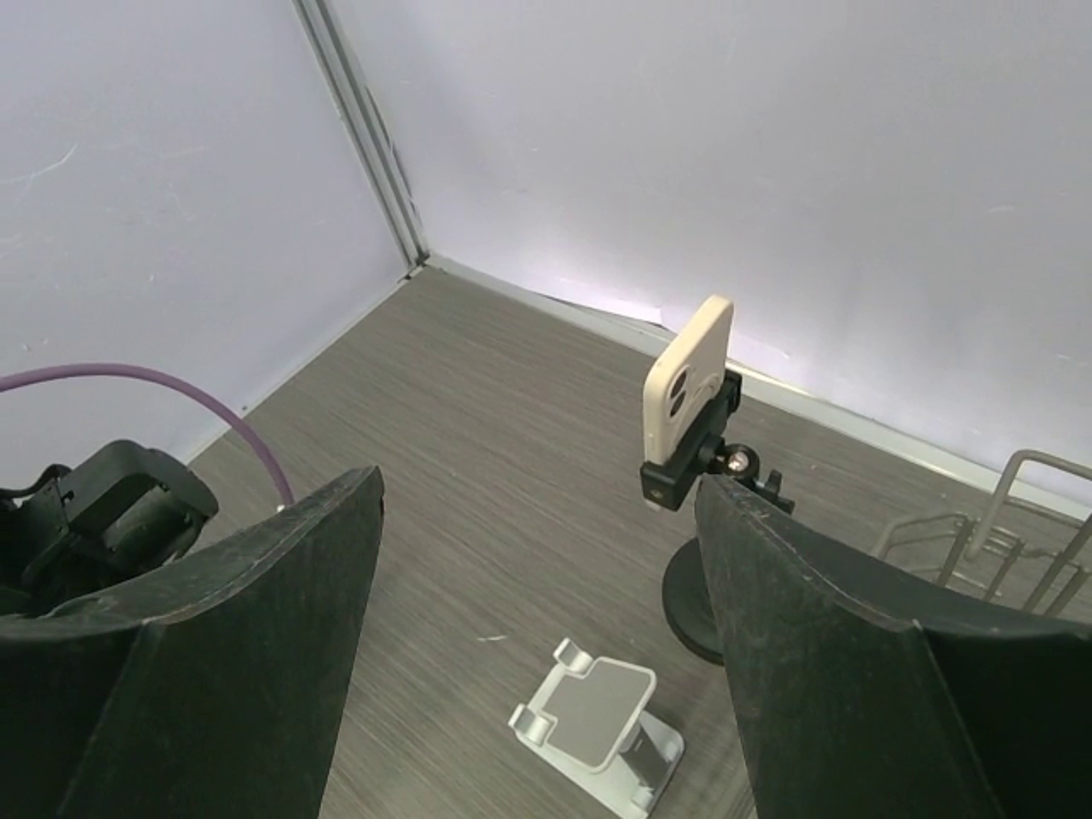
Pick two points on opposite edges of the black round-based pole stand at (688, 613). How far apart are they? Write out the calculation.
Real size ≈ 8.3 cm
Edge pixels: (675, 551), (698, 656)
Size in the image = √((698 - 675)² + (656 - 551)²) = 107 px
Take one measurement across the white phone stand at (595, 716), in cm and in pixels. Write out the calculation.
Real size ≈ 10.6 cm
Edge pixels: (544, 682), (673, 769)
Size in the image = √((673 - 544)² + (769 - 682)²) = 156 px
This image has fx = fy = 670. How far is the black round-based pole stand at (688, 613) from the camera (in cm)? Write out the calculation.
Depth = focal length × real size / size in the image = 670 × 8.3 / 107 = 52.0 cm
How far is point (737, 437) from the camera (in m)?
0.62
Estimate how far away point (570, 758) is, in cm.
37.7
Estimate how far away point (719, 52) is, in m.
0.49
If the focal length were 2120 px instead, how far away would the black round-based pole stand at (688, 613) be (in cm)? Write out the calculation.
Depth = focal length × real size / size in the image = 2120 × 8.3 / 107 = 164.4 cm
